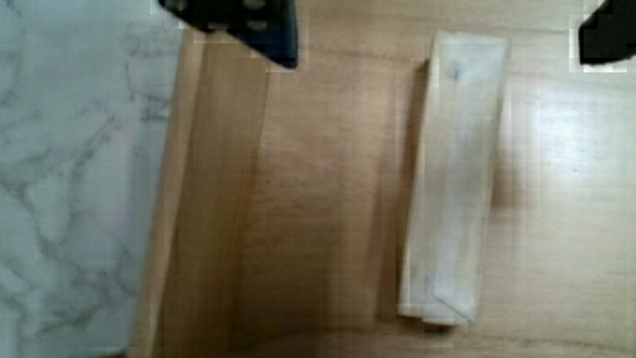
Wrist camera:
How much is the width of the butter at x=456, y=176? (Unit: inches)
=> Somewhere near 1.2in.
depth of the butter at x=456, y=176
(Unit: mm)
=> It's 224mm away.
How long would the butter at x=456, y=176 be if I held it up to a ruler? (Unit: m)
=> It's 0.119m long.
